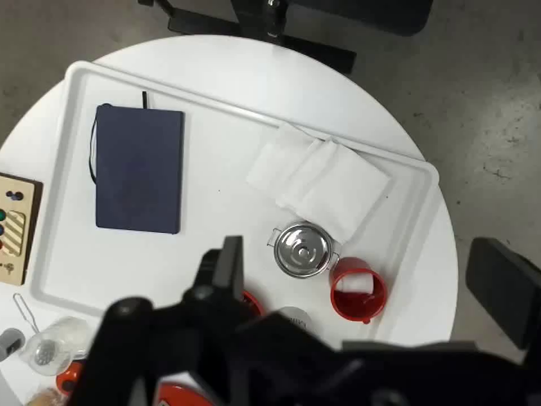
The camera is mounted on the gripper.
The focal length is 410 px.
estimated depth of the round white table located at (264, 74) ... 0.696 meters
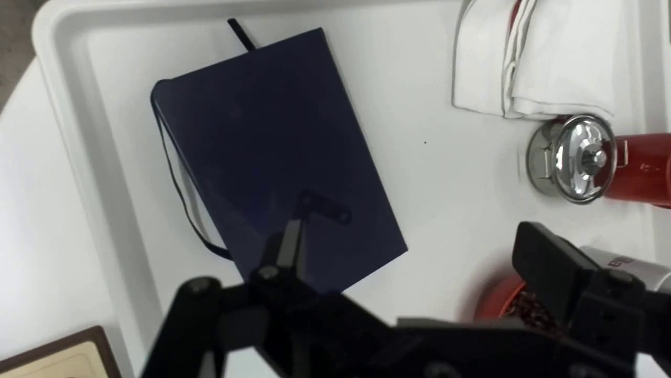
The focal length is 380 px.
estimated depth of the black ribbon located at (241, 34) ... 0.301 meters
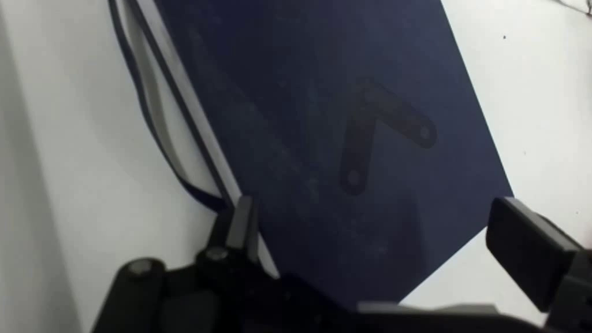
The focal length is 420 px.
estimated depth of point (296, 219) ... 0.161 meters
